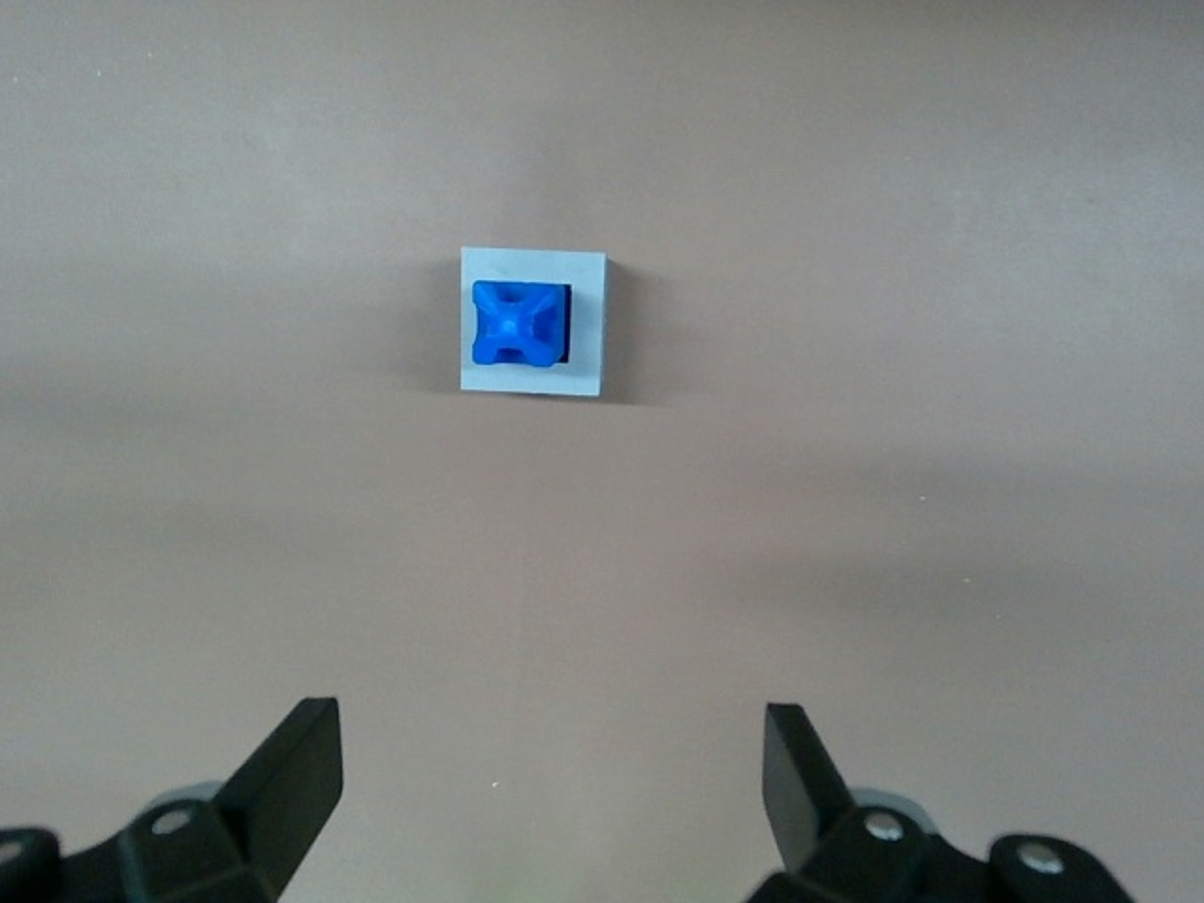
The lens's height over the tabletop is 21.5 inches.
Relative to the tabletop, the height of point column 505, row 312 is 4.0 inches.
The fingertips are 16.0 inches off the tabletop.
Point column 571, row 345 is 3.1 inches above the tabletop.
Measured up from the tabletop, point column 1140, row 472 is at 0.0 inches.
